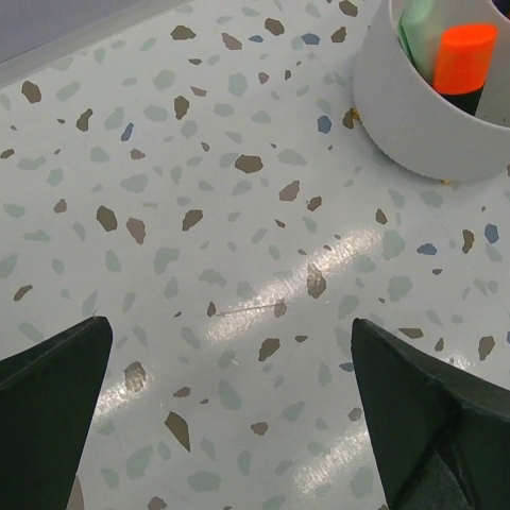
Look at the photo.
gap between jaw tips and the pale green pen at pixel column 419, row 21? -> 0.189 m
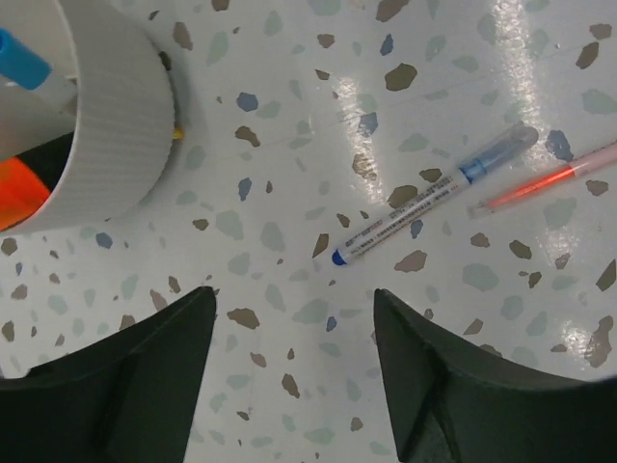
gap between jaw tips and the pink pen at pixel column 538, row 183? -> 0.157 m
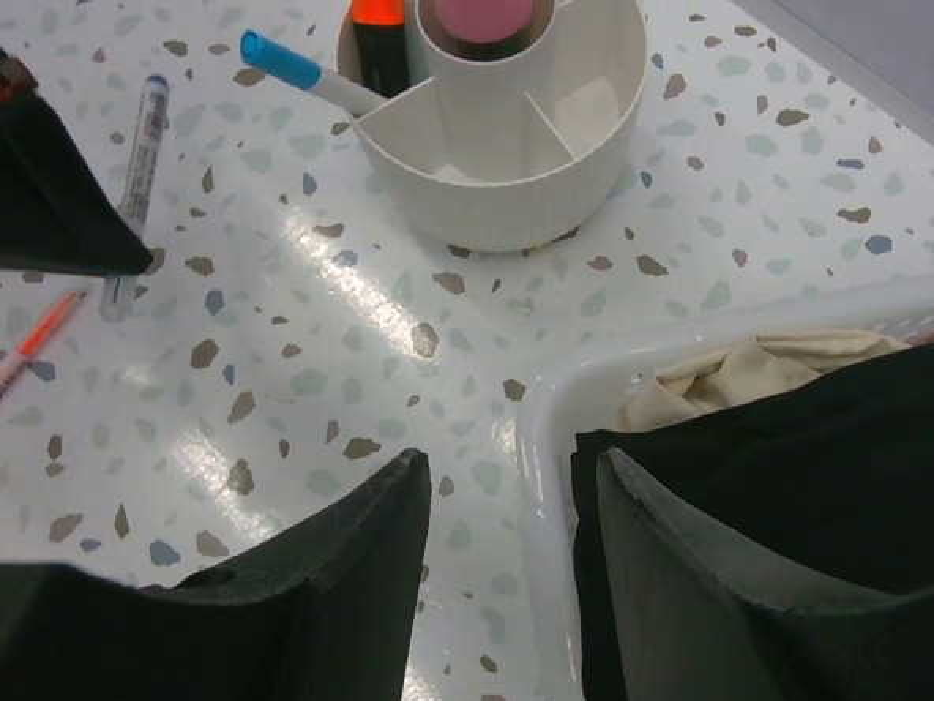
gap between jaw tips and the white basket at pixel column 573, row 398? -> 0.101 m
